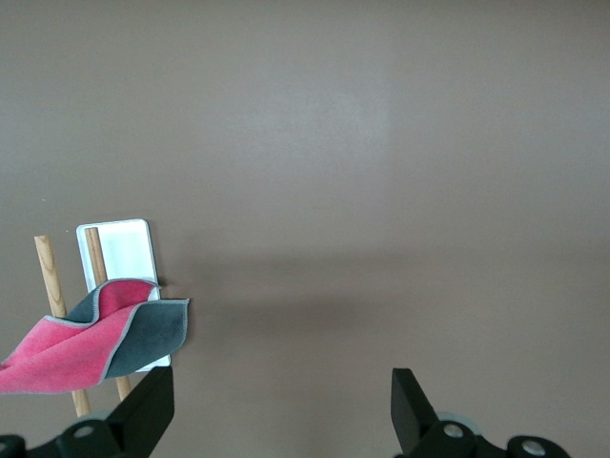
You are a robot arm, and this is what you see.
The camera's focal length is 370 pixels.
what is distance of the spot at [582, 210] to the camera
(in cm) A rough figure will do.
55
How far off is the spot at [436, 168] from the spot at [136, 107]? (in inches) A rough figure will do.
17
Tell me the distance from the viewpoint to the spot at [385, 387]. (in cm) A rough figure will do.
59
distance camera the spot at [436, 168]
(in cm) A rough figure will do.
54
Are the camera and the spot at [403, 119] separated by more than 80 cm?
Nope
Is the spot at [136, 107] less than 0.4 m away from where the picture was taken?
Nope
